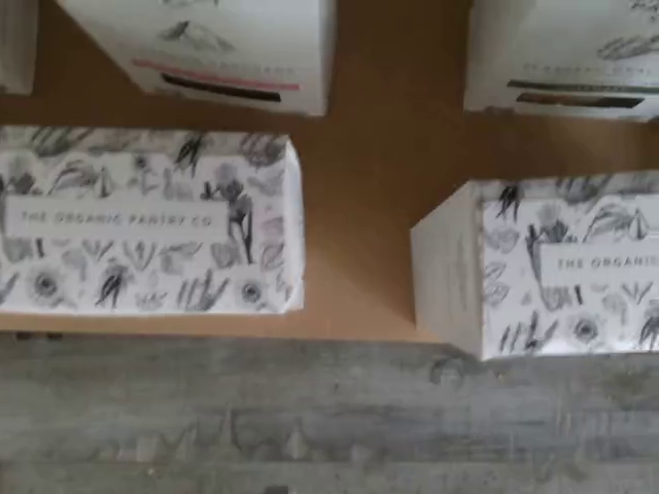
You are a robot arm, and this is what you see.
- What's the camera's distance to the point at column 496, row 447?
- 46.6 cm
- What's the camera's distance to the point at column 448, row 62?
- 40.8 cm
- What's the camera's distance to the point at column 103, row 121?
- 40.5 cm
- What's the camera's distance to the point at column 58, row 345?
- 46.5 cm
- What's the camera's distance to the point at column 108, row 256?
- 21.6 cm
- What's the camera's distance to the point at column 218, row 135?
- 22.2 cm
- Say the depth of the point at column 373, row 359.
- 47.0 cm
